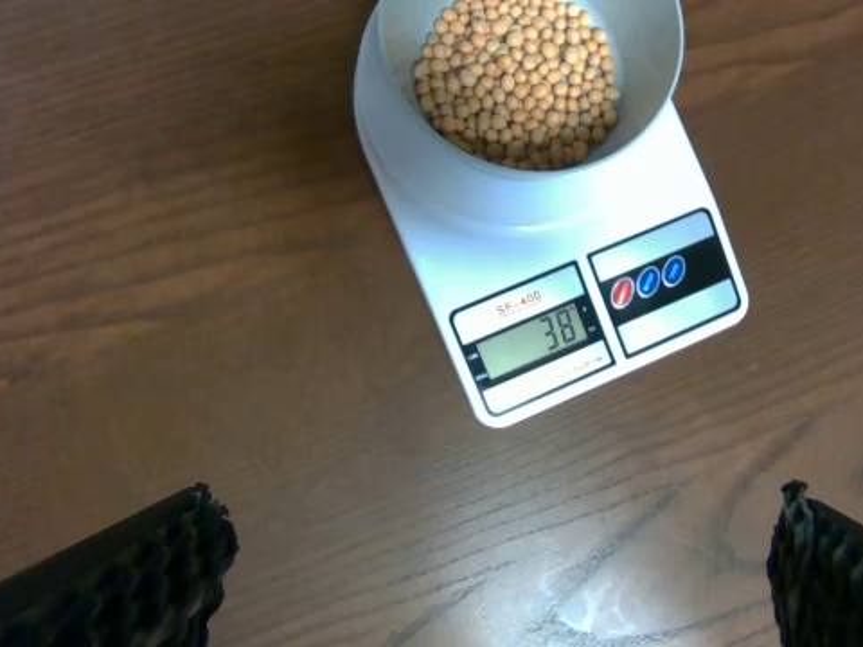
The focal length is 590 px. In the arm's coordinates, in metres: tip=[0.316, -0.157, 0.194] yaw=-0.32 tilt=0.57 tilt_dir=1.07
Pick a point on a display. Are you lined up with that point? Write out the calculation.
Display: at (551, 331)
Spot straight below the gripper: (457, 430)
Gap right in the picture ≈ 0.044 m
Gap up in the picture ≈ 0.049 m
Picture right, in the arm's axes = (cos(yaw), sin(yaw)) = (cos(-0.32), sin(-0.32)) = (0.949, -0.315)
Picture up, in the arm's axes = (-sin(yaw), cos(yaw)) = (0.315, 0.949)
Move = gap right × picture right + gap up × picture up = 0.044 × (0.949, -0.315) + 0.049 × (0.315, 0.949) = (0.057, 0.033) m
New position = tip + move = (0.316, -0.157) + (0.057, 0.033) = (0.373, -0.124) m
Length of the move = √(0.057² + 0.033²) = 0.066 m
Lined up (within 0.02 m)? 0.066 ≥ 0.02, so no
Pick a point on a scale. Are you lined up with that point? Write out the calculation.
Scale: at (576, 261)
Spot straight below the gripper: (457, 430)
Gap right in the picture ≈ 0.055 m
Gap up in the picture ≈ 0.084 m
Picture right, in the arm's axes = (cos(yaw), sin(yaw)) = (cos(-0.32), sin(-0.32)) = (0.949, -0.315)
Picture up, in the arm's axes = (-sin(yaw), cos(yaw)) = (0.315, 0.949)
Move = gap right × picture right + gap up × picture up = 0.055 × (0.949, -0.315) + 0.084 × (0.315, 0.949) = (0.079, 0.062) m
New position = tip + move = (0.316, -0.157) + (0.079, 0.062) = (0.395, -0.095) m
Length of the move = √(0.079² + 0.062²) = 0.100 m
Lined up (within 0.02 m)? 0.100 ≥ 0.02, so no
